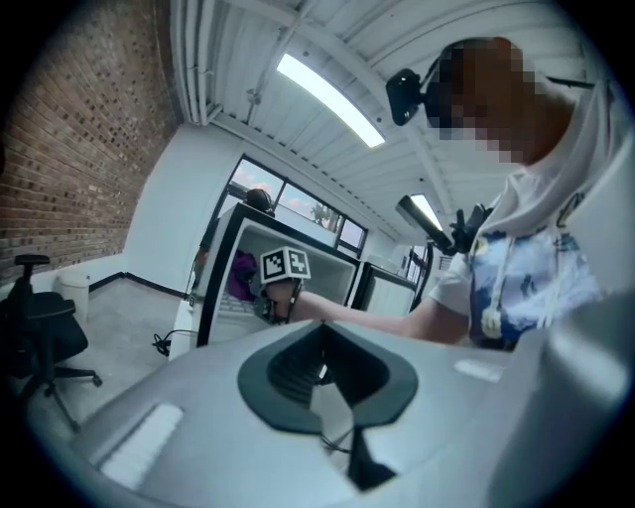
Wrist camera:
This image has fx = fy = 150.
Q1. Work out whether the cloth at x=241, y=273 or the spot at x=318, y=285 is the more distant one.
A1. The spot at x=318, y=285

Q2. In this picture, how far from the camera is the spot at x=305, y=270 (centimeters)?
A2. 32.0 centimeters

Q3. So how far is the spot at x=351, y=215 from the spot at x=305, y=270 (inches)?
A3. 133.7 inches

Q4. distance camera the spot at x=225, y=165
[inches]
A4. 76.6 inches

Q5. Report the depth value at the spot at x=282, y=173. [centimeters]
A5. 256.4 centimeters

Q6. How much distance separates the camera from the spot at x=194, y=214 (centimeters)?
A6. 182.9 centimeters

